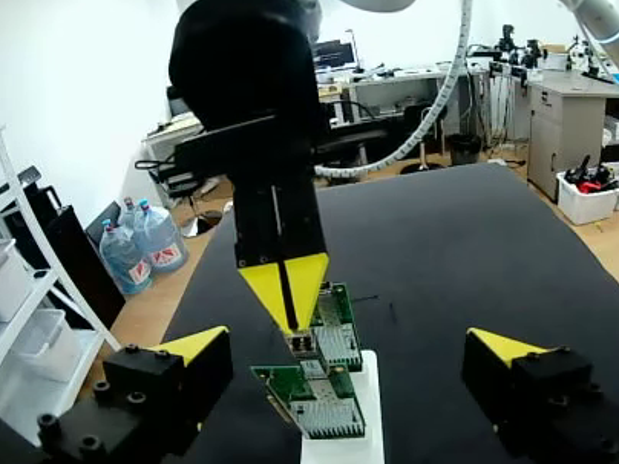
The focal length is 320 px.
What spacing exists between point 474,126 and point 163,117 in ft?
9.753

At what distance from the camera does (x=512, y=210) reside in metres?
0.512

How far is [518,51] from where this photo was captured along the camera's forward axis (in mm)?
1561

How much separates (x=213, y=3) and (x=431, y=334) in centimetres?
38.6

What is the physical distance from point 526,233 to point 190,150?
0.514 meters

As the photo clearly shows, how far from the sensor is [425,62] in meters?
2.494

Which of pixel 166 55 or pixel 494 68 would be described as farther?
pixel 166 55

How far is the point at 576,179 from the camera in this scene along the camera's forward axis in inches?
55.09

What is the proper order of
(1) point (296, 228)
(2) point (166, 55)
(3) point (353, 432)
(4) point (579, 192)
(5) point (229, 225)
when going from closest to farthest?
1. (1) point (296, 228)
2. (3) point (353, 432)
3. (5) point (229, 225)
4. (4) point (579, 192)
5. (2) point (166, 55)

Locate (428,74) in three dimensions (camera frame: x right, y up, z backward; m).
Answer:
(0.893, 1.217, -2.146)

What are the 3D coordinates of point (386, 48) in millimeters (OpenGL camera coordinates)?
(660, 1648, -2491)

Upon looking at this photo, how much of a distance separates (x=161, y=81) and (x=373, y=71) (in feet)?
6.925

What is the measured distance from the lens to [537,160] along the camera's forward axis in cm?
174.1

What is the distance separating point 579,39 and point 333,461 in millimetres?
3483

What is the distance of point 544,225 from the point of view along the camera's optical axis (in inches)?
17.72

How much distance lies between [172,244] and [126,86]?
1557mm

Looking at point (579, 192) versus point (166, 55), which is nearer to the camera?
point (579, 192)

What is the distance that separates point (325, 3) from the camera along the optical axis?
2361 mm

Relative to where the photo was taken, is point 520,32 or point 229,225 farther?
point 520,32

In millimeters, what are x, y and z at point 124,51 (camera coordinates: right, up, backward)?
(-1716, 1565, -2212)

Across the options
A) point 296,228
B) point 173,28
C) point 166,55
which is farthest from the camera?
point 166,55

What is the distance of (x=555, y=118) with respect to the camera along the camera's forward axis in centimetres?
140.9

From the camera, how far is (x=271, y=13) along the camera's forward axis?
10.7 centimetres
